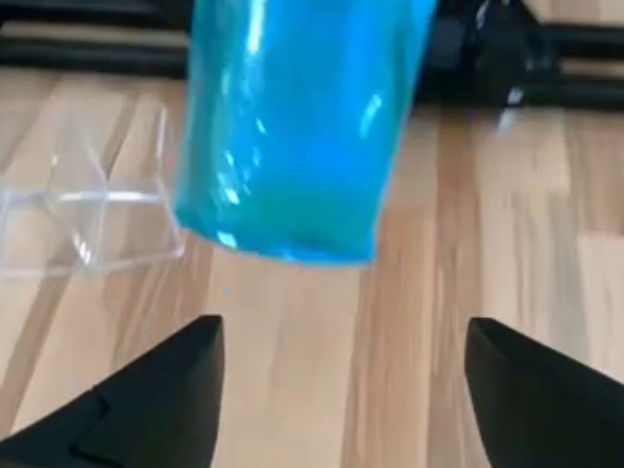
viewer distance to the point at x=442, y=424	318 mm
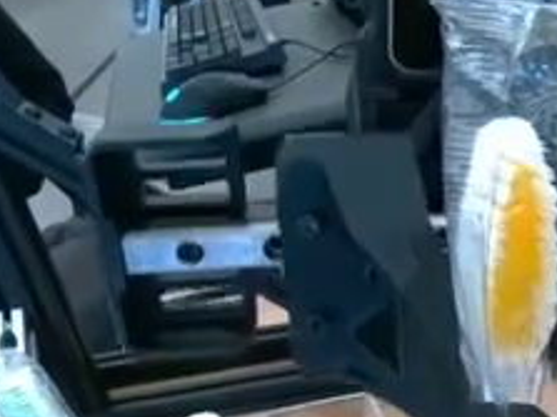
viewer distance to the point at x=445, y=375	132 mm
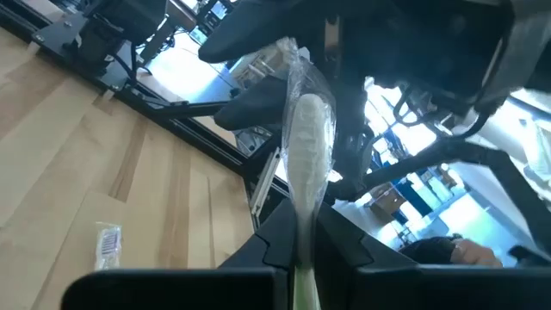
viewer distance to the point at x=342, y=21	140 mm
